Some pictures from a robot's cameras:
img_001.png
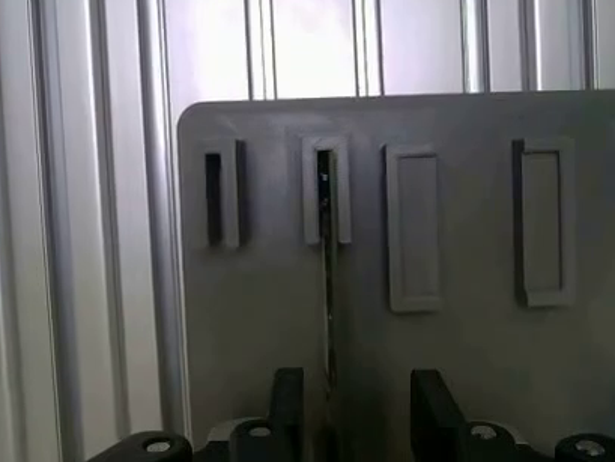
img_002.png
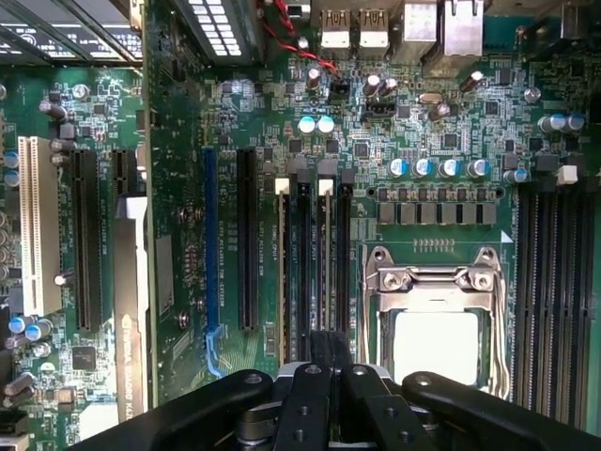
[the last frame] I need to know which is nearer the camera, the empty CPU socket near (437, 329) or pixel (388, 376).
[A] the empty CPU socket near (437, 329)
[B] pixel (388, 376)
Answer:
[B] pixel (388, 376)
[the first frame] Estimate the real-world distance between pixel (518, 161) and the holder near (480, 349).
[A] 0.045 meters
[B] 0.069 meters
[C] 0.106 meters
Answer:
[B] 0.069 meters
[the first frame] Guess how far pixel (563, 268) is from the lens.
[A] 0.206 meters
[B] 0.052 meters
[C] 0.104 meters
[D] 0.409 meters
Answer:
[A] 0.206 meters
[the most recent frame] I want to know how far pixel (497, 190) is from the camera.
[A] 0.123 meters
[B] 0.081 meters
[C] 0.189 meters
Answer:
[C] 0.189 meters
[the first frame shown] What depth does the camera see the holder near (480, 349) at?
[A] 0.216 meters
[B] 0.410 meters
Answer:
[A] 0.216 meters
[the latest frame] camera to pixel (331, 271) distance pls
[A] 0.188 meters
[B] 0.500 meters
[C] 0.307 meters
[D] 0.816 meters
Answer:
[A] 0.188 meters
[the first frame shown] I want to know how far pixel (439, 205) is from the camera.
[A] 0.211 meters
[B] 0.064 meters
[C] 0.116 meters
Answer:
[A] 0.211 meters
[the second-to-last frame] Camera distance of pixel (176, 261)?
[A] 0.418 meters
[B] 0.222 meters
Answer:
[B] 0.222 meters
